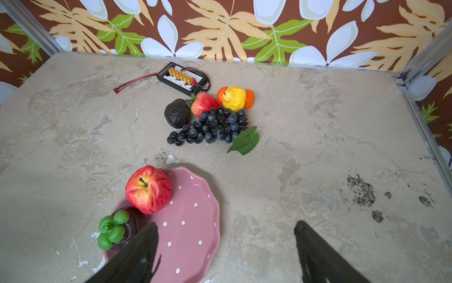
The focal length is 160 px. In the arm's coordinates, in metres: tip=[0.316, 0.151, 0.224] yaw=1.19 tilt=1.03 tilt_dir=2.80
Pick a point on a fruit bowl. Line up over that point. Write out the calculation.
Fruit bowl: at (187, 220)
Going straight down, the gripper lands at: (233, 243)
Offset right in the image ≈ -0.082 m
Offset up in the image ≈ 0.032 m
Image right, in the arm's axes = (cos(yaw), sin(yaw)) = (cos(1.19), sin(1.19)) = (0.372, 0.928)
Image up, in the arm's axes = (-sin(yaw), cos(yaw)) = (-0.928, 0.372)
Move = offset right * image right + offset up * image up = -0.082 * (0.372, 0.928) + 0.032 * (-0.928, 0.372) = (-0.060, -0.064) m
Target = tip + move = (0.316, 0.151) + (-0.060, -0.064) = (0.256, 0.087) m
Distance to move = sqrt((-0.060)^2 + (-0.064)^2) = 0.088 m
Lined up before moving (within 0.02 m)? 0.088 >= 0.02, so no
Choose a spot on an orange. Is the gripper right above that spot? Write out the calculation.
Orange: at (250, 94)
Going straight down, the gripper lands at: (233, 243)
Offset right in the image ≈ 0.047 m
Offset up in the image ≈ 0.284 m
Image right, in the arm's axes = (cos(yaw), sin(yaw)) = (cos(1.19), sin(1.19)) = (0.372, 0.928)
Image up, in the arm's axes = (-sin(yaw), cos(yaw)) = (-0.928, 0.372)
Move = offset right * image right + offset up * image up = 0.047 * (0.372, 0.928) + 0.284 * (-0.928, 0.372) = (-0.246, 0.149) m
Target = tip + move = (0.316, 0.151) + (-0.246, 0.149) = (0.070, 0.300) m
Distance to move = sqrt((-0.246)^2 + 0.149^2) = 0.288 m
Lined up (within 0.02 m)? 0.288 >= 0.02, so no
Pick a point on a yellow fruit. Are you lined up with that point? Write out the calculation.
Yellow fruit: at (234, 96)
Going straight down, the gripper lands at: (233, 243)
Offset right in the image ≈ 0.008 m
Offset up in the image ≈ 0.248 m
Image right, in the arm's axes = (cos(yaw), sin(yaw)) = (cos(1.19), sin(1.19)) = (0.372, 0.928)
Image up, in the arm's axes = (-sin(yaw), cos(yaw)) = (-0.928, 0.372)
Move = offset right * image right + offset up * image up = 0.008 * (0.372, 0.928) + 0.248 * (-0.928, 0.372) = (-0.227, 0.100) m
Target = tip + move = (0.316, 0.151) + (-0.227, 0.100) = (0.089, 0.251) m
Distance to move = sqrt((-0.227)^2 + 0.100^2) = 0.248 m
Lined up (within 0.02 m)? 0.248 >= 0.02, so no
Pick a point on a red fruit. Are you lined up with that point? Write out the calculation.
Red fruit: at (148, 187)
Going straight down, the gripper lands at: (233, 243)
Offset right in the image ≈ -0.129 m
Offset up in the image ≈ 0.068 m
Image right, in the arm's axes = (cos(yaw), sin(yaw)) = (cos(1.19), sin(1.19)) = (0.372, 0.928)
Image up, in the arm's axes = (-sin(yaw), cos(yaw)) = (-0.928, 0.372)
Move = offset right * image right + offset up * image up = -0.129 * (0.372, 0.928) + 0.068 * (-0.928, 0.372) = (-0.111, -0.094) m
Target = tip + move = (0.316, 0.151) + (-0.111, -0.094) = (0.205, 0.057) m
Distance to move = sqrt((-0.111)^2 + (-0.094)^2) = 0.145 m
Lined up (within 0.02 m)? 0.145 >= 0.02, so no
